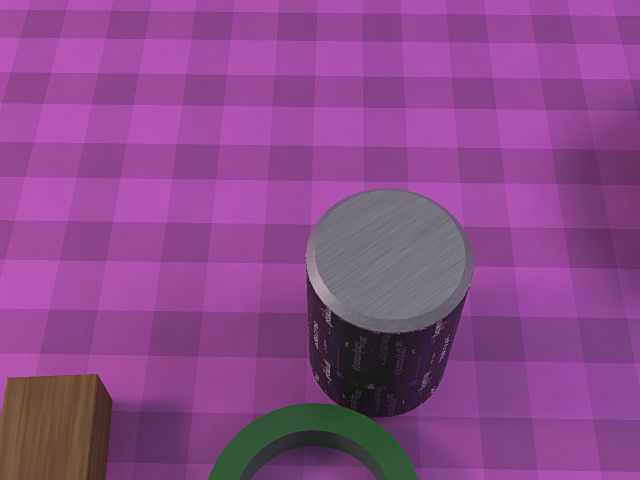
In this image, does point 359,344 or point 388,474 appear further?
point 388,474

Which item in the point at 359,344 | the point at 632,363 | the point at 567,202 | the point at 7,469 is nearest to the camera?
the point at 359,344

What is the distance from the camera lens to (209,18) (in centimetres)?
60.7

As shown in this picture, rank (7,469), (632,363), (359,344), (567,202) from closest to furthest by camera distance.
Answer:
(359,344), (7,469), (632,363), (567,202)

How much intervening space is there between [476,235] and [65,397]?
24.8 cm

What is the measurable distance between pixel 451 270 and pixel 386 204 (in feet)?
0.14

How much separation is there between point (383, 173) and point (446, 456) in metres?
0.18

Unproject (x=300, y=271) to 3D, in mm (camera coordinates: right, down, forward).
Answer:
(-11, 18, 498)

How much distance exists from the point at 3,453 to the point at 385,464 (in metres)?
0.18

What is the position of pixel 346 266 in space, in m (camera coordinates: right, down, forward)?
(0.011, 0.011, 0.373)

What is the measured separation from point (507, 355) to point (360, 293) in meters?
0.14

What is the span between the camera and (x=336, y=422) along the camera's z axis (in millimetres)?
426

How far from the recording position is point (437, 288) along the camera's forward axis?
36.7 cm

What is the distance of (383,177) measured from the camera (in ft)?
1.75

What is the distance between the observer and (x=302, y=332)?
0.48m

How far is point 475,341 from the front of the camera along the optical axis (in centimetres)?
47.5

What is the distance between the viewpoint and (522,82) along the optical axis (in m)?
0.57

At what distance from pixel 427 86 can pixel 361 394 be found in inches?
9.35

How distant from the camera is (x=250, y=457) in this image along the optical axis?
0.42 metres

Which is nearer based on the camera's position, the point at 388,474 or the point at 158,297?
the point at 388,474

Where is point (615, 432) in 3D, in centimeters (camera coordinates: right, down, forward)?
(15.3, 10.0, 44.7)

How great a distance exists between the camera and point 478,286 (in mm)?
493

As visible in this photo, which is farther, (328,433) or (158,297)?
(158,297)
